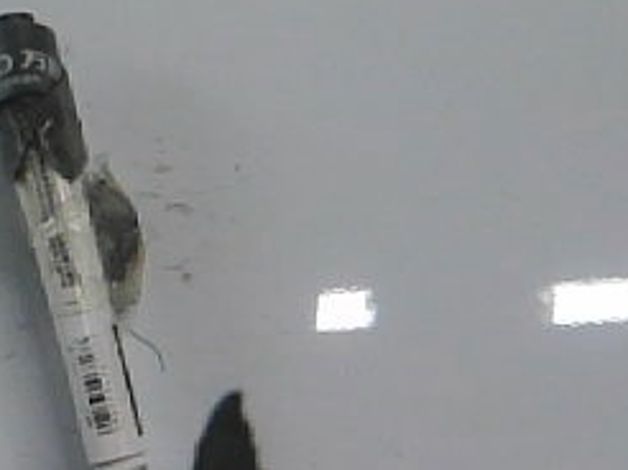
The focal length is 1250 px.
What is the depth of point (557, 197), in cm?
32.5
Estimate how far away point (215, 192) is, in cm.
32.8
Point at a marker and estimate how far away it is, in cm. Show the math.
Pixel: (26, 80)
Edge pixels: (18, 13), (144, 455)
Apparent size = √((144 - 18)² + (455 - 13)²) = 460 px
Actual size ≈ 11.1 cm
Distance = focal length × actual size / apparent size = 1250 × 11.1 / 460 = 30.2 cm
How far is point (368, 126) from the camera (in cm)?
32.8
